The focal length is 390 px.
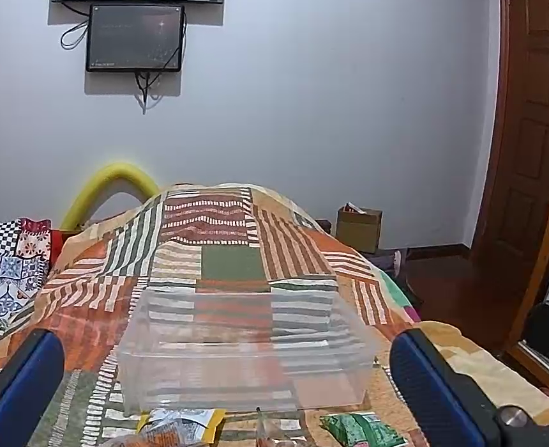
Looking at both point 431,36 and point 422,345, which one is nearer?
point 422,345

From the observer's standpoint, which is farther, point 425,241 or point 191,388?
point 425,241

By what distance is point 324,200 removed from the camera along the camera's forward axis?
1.989 metres

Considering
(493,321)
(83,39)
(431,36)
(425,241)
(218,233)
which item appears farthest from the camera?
(425,241)

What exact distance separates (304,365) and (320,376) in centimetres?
2.2

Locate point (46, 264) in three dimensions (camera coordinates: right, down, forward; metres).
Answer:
(-0.618, 0.114, 0.936)

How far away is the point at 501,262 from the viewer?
6.789ft

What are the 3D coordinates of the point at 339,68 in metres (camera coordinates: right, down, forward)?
(0.330, -0.744, 1.777)

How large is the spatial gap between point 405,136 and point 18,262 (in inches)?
74.75

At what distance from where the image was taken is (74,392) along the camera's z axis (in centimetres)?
34.6

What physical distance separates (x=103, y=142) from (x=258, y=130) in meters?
0.698

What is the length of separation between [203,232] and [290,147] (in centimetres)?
116.2

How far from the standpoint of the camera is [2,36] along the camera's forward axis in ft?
4.020

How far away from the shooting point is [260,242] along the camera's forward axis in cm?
75.9

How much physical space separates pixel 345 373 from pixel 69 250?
78.4 cm

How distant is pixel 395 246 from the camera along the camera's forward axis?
2.262 metres

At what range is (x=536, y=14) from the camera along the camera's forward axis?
1625 mm

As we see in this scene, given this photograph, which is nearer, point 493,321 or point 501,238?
point 493,321

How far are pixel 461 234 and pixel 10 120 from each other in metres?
2.671

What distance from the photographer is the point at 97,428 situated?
314mm

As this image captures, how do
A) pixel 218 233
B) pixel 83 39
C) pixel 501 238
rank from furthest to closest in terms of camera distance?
pixel 501 238
pixel 83 39
pixel 218 233

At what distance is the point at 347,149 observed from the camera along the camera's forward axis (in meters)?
1.936

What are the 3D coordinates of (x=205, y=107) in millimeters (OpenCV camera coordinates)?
(-295, -504, 1638)
